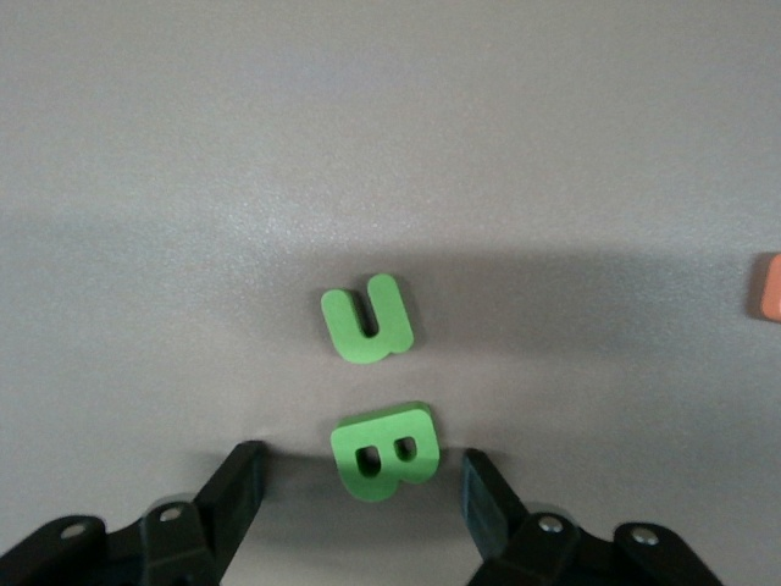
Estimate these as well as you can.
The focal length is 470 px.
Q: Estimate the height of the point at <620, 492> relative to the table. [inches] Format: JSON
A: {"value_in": 0.0}
